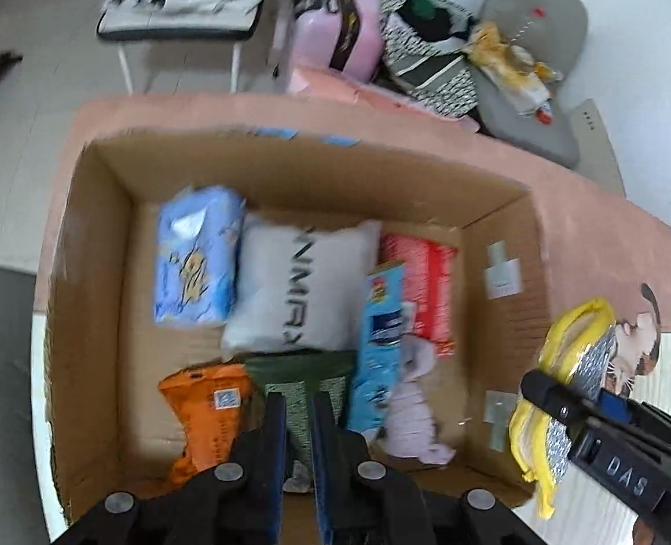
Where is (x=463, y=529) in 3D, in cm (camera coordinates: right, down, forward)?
(3.1, 5.6, 6.0)

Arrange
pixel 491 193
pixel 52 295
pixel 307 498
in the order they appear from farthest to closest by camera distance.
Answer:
pixel 491 193 > pixel 307 498 > pixel 52 295

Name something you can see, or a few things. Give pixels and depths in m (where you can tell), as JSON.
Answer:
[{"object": "red pack", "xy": [425, 285], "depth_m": 0.292}, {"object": "open cardboard box", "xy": [100, 285], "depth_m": 0.218}, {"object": "green pouch", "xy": [308, 384]}, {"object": "white pillow pack", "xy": [304, 285], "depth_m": 0.244}, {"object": "orange bag", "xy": [210, 419], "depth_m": 0.220}, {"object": "blue pack", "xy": [195, 257], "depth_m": 0.234}]

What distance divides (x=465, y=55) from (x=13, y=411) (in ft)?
4.136

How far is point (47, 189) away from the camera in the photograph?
0.887 m

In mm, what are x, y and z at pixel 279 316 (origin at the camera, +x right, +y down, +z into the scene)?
(-38, 30, 238)

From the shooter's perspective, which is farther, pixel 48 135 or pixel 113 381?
pixel 48 135

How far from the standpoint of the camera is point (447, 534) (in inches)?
2.44

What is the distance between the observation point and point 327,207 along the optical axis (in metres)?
0.309

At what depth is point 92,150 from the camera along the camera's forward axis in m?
0.184

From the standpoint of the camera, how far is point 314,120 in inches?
13.77

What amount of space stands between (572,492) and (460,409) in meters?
0.288

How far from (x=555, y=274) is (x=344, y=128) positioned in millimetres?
316

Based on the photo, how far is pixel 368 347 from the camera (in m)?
0.239

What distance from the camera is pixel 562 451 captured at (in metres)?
0.155

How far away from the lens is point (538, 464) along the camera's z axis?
160 millimetres

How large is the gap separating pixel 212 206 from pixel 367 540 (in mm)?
219

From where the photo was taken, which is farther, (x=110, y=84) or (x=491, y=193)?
(x=110, y=84)
